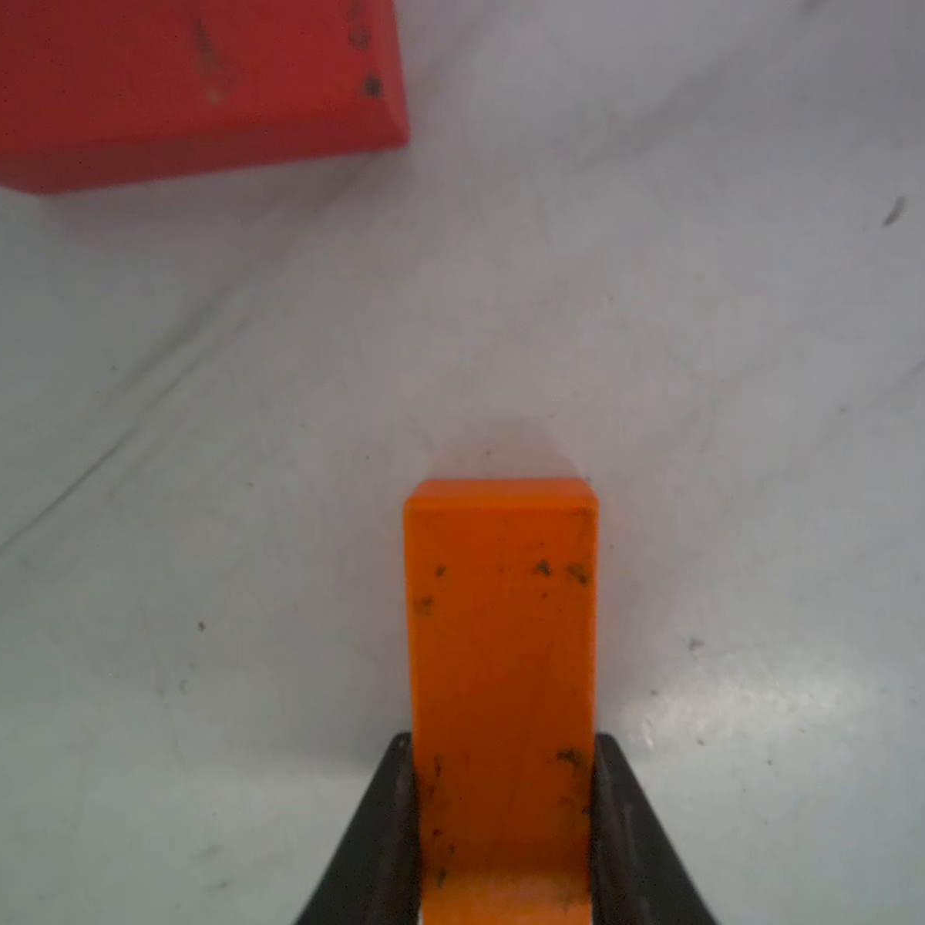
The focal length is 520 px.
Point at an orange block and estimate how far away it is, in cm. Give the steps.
Position in the image: (525, 807)
Opposite edges: (412, 701), (593, 701)
Size in pixels = 593 − 412 = 181 px
Physical size ≈ 2.6 cm
Distance from the camera = focal length × physical size / size in pixels = 520 × 2.6 / 181 = 7.5 cm
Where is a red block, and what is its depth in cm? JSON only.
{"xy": [67, 94], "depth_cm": 6.4}
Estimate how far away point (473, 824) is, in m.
0.079
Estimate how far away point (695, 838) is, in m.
0.098
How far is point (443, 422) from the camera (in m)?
0.083
